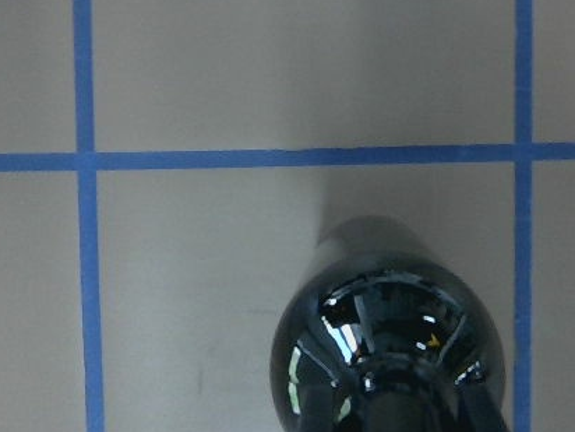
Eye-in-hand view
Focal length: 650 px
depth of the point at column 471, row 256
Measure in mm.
354 mm
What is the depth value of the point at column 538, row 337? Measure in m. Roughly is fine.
0.36 m
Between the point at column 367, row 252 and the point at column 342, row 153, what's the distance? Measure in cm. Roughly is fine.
16 cm
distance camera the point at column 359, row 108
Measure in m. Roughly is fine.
0.35 m
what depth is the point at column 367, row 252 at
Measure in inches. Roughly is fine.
8 in
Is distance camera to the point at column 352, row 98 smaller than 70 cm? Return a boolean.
true
